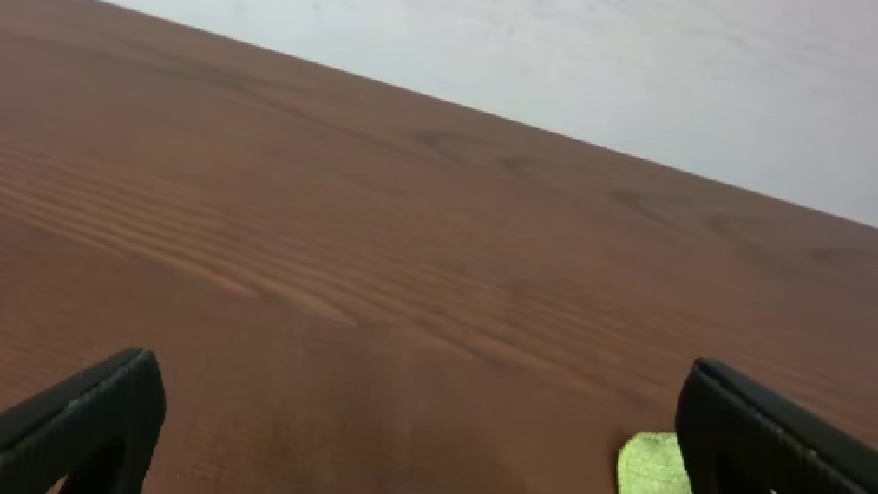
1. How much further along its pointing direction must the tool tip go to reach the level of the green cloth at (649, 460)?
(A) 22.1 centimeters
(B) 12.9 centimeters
(B) 12.9 centimeters
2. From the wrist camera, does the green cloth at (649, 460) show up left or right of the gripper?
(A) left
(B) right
(B) right
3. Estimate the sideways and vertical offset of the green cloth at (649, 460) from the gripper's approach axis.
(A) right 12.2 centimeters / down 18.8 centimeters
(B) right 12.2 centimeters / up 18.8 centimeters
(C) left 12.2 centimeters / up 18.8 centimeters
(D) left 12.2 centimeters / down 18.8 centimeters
(A) right 12.2 centimeters / down 18.8 centimeters
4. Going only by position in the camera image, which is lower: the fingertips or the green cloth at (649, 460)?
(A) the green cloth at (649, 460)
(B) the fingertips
(A) the green cloth at (649, 460)
